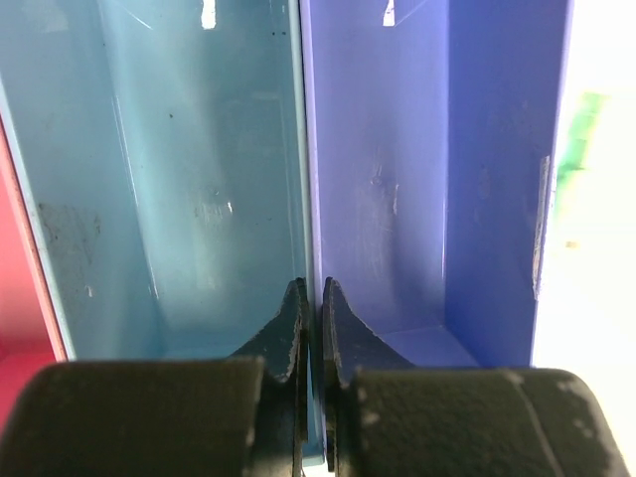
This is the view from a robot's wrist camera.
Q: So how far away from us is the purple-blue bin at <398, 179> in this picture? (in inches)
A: 7.5 inches
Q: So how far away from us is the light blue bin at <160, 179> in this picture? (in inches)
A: 6.9 inches
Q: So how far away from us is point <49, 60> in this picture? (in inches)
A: 5.0 inches
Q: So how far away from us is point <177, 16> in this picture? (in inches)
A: 6.2 inches
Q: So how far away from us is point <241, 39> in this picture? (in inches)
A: 6.4 inches
